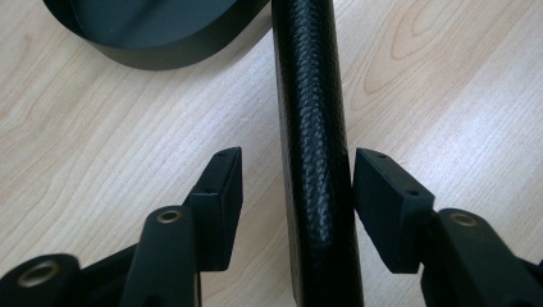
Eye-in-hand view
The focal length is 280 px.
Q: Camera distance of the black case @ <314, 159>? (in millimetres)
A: Roughly 96 millimeters
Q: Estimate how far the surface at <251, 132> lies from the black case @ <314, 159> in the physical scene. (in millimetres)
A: Roughly 94 millimeters
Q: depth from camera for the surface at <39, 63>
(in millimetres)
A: Roughly 204 millimeters
